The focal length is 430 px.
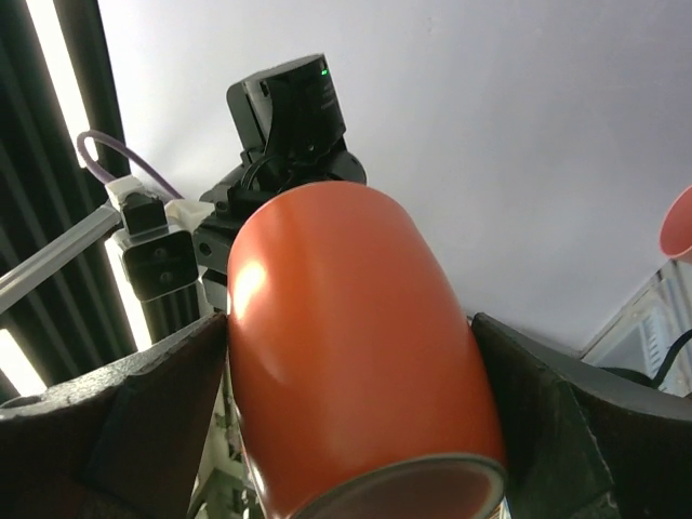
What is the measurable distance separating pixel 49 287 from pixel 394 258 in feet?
8.477

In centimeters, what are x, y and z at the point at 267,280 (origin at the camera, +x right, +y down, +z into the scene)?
(-2.4, 0.5, 12.4)

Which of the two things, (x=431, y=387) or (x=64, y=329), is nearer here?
(x=431, y=387)

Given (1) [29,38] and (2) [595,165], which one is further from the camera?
(1) [29,38]

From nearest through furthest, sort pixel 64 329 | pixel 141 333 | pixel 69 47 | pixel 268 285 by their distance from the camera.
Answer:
pixel 268 285, pixel 69 47, pixel 64 329, pixel 141 333

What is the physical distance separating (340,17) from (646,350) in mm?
585

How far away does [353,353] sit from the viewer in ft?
0.328

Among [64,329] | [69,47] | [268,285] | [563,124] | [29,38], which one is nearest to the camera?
[268,285]

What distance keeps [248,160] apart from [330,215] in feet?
0.609

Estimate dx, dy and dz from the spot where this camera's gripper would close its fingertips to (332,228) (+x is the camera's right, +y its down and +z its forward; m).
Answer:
(-0.004, -0.030, -0.018)

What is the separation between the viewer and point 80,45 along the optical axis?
1.838 metres

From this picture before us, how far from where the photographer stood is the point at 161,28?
0.630 meters

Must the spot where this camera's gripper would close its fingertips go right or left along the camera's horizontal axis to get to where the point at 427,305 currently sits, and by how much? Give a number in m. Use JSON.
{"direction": "right", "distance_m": 0.022}

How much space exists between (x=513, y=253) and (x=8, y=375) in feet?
6.846

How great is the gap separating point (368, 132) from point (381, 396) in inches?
22.62

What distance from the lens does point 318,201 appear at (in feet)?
0.464

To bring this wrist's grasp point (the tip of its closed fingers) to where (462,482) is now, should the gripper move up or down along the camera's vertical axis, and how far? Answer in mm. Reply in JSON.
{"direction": "down", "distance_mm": 31}

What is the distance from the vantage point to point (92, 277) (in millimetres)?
2376

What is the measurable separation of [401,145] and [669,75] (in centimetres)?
31.7

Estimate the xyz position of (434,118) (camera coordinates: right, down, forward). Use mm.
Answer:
(114, -197, 572)

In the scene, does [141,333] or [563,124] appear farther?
[141,333]

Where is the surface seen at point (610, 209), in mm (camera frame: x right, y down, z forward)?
(352, -74, 568)

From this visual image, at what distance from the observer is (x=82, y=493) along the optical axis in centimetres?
6.8

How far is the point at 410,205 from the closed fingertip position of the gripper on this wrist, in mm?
559

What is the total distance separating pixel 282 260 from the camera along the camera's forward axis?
4.98 inches

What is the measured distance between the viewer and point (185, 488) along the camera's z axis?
0.354ft

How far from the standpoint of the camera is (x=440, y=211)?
67.3 cm
